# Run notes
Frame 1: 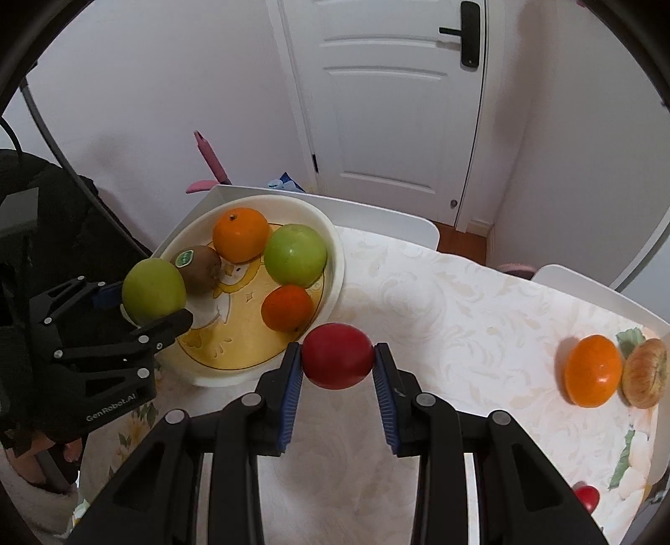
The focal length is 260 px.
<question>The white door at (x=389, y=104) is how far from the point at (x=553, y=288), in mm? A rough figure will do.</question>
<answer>963</answer>
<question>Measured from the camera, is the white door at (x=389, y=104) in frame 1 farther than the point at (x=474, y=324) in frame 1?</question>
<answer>Yes</answer>
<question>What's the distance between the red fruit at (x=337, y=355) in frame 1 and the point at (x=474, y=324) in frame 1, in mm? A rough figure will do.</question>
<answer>142</answer>
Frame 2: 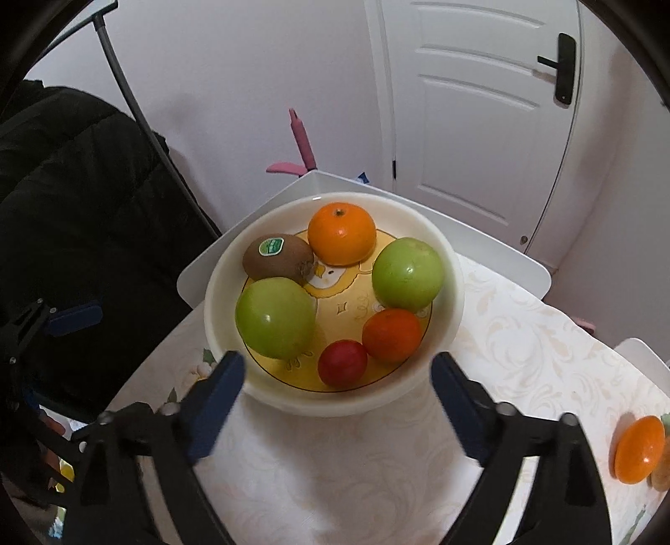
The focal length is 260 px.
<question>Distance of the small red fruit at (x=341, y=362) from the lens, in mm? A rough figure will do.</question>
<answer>147</answer>
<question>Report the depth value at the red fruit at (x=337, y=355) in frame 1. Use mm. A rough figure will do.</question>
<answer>104</answer>
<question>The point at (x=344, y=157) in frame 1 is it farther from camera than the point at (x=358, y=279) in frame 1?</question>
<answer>Yes</answer>
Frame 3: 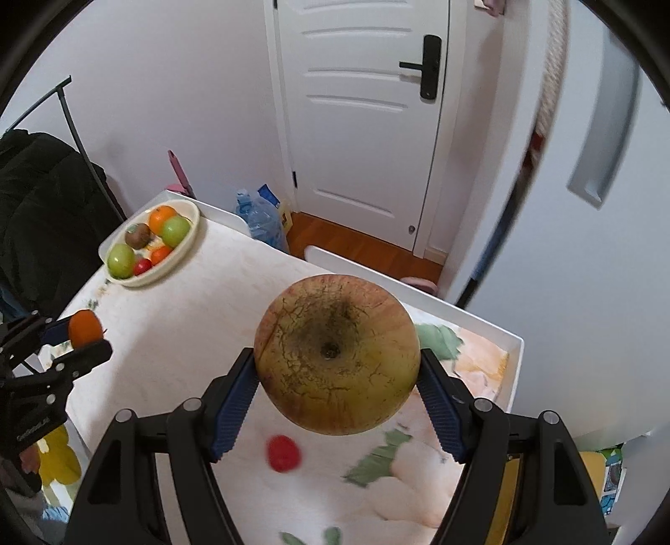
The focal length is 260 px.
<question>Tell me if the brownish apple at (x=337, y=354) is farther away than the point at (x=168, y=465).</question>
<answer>No</answer>
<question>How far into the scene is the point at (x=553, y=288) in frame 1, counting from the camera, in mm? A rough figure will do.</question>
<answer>184</answer>
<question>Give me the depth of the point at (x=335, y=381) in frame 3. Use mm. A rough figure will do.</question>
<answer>86</answer>
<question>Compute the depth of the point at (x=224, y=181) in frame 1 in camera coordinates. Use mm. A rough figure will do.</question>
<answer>427</answer>
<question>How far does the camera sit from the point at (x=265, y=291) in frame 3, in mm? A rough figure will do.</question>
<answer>306</answer>
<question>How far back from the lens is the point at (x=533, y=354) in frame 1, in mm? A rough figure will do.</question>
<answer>165</answer>
